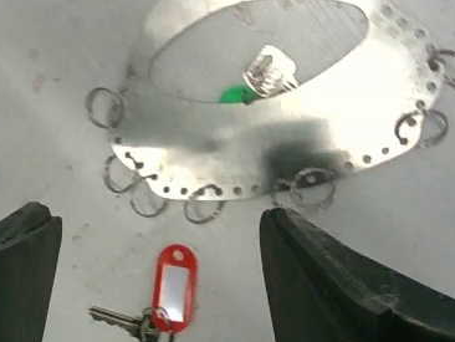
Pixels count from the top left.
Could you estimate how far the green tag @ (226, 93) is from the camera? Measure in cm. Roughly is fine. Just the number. 29
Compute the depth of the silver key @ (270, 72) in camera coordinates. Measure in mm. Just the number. 281
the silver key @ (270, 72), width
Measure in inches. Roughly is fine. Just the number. 1
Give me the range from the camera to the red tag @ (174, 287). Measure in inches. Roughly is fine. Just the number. 12
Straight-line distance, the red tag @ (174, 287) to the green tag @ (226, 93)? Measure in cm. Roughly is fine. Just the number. 11
